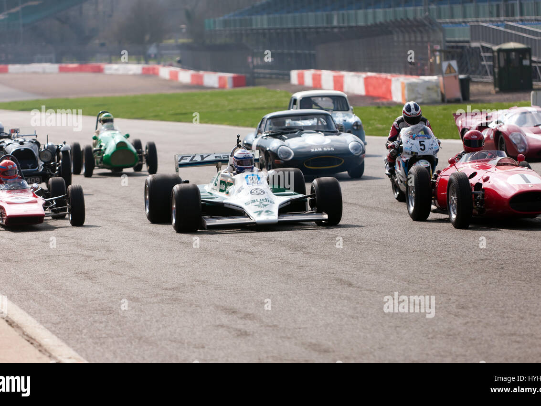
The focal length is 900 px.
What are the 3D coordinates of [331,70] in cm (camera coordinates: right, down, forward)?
(398, -862, 5879)

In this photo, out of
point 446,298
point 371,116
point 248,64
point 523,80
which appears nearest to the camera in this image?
point 446,298

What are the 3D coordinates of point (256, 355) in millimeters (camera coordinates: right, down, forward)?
(-101, 1110, 6597)

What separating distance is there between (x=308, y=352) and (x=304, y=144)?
1155 centimetres

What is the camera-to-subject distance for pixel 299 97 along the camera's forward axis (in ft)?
75.0

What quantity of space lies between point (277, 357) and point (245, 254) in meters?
4.00

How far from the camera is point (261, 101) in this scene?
45.0 m

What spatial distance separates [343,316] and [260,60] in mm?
65423

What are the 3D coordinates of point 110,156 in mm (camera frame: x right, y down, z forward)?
(-3590, -1034, 20273)

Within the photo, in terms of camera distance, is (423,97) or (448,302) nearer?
(448,302)

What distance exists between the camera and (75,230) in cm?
1281

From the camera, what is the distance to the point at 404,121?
14.9m

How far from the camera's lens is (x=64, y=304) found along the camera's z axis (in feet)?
27.2

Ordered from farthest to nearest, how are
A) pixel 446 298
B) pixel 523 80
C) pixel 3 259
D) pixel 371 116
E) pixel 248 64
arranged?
pixel 248 64, pixel 523 80, pixel 371 116, pixel 3 259, pixel 446 298

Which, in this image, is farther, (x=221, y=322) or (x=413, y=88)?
(x=413, y=88)

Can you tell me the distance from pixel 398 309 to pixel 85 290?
3128 mm

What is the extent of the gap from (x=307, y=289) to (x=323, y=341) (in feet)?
5.73

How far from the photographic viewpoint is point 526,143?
19560 millimetres

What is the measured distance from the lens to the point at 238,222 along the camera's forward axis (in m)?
11.9

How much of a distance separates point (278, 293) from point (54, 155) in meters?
10.1

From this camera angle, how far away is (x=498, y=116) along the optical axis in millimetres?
20809

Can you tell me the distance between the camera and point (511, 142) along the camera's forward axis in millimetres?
19747
